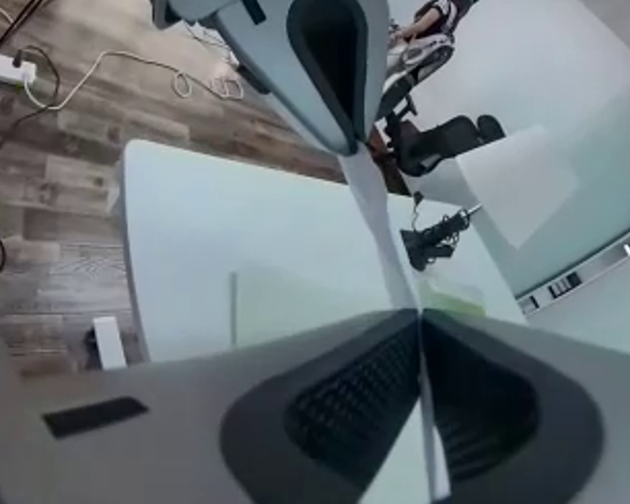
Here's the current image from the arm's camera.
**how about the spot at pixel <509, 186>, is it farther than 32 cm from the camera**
Yes.

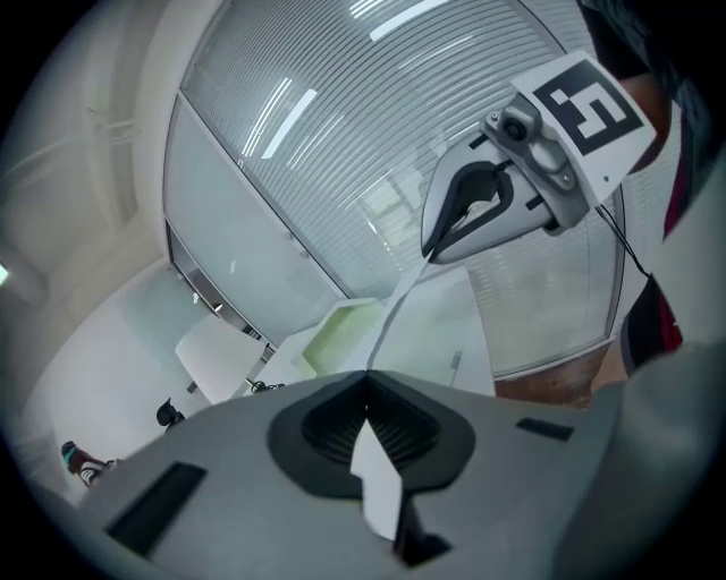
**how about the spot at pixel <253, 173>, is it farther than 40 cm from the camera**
Yes.

